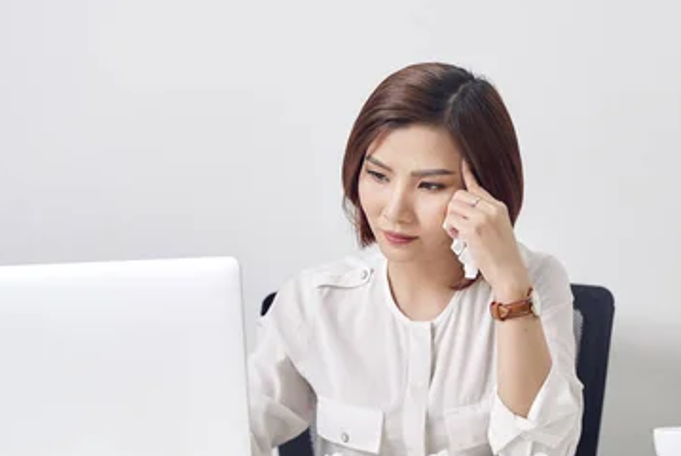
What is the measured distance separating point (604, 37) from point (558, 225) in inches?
13.5

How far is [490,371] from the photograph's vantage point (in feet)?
6.85

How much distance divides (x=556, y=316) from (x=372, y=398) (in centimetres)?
31

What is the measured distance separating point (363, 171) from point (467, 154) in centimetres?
16

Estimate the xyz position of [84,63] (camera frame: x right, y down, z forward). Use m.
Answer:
(-0.50, -0.32, 2.73)

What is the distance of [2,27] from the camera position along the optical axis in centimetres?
278

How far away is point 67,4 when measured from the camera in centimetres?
275

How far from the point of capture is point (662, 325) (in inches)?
93.6

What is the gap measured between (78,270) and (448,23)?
1.30 m

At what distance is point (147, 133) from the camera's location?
8.80 feet

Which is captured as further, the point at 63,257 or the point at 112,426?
the point at 63,257

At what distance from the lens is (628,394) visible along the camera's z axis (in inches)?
94.9

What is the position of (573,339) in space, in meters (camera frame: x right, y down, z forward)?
(0.35, 0.17, 2.04)

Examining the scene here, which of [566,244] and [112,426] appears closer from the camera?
[112,426]

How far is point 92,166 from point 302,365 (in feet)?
2.62

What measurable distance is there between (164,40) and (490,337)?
0.98m

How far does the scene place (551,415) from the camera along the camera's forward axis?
1859 mm

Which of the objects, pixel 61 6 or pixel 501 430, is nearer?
pixel 501 430

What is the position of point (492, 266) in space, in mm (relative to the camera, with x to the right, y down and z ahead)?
(210, 54, 1899)

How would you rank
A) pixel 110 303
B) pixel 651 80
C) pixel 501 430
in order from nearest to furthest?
1. pixel 110 303
2. pixel 501 430
3. pixel 651 80

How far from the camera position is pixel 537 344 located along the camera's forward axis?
1893 mm

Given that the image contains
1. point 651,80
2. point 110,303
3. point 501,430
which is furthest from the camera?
point 651,80

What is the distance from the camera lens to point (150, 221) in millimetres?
2670
